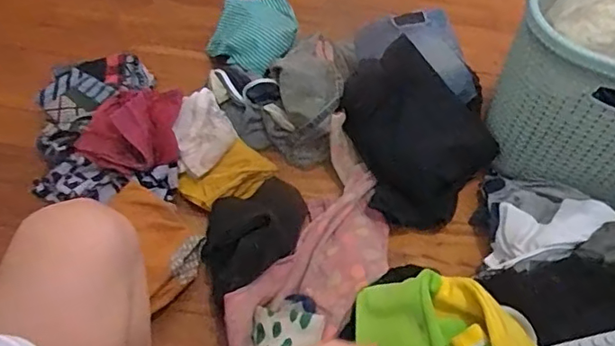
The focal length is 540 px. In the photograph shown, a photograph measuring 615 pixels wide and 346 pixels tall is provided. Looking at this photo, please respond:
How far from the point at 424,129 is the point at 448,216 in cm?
17.0

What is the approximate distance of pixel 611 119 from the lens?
0.85 m

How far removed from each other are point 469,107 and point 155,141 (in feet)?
1.98

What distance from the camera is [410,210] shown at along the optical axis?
3.306ft

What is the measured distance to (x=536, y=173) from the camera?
3.201 ft

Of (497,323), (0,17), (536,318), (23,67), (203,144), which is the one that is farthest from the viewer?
(0,17)

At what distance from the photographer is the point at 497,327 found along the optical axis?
2.305 feet

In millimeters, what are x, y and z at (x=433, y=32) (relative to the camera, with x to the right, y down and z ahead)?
(259, -288, 1098)

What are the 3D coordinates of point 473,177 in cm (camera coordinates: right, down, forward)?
(31.5, 0.9, 102.0)

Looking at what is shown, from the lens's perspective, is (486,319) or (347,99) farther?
(347,99)

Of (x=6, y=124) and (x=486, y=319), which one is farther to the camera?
(x=6, y=124)

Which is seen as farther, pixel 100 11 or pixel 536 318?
pixel 100 11

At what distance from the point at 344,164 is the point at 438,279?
1.093ft

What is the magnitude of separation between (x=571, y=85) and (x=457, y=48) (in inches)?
12.52

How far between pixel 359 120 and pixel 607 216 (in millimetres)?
456

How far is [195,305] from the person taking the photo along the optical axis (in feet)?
2.95

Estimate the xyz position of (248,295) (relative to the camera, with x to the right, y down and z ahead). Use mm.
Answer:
(-91, 188, 824)

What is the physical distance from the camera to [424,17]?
111.9cm

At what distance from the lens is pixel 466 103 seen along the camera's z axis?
1035 mm

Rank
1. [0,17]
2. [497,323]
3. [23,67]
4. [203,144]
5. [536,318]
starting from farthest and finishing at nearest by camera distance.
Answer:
[0,17] > [23,67] > [203,144] > [536,318] > [497,323]

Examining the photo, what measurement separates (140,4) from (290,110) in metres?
0.60

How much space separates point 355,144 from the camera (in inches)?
40.74

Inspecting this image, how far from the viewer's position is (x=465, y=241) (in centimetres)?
99.9
